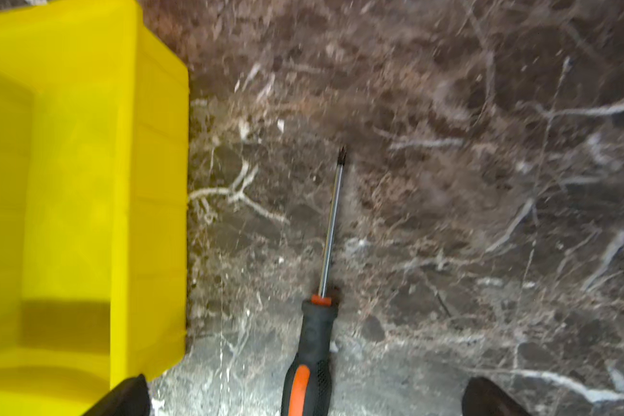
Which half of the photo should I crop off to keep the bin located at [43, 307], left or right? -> right
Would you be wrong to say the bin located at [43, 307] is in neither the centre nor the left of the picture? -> yes
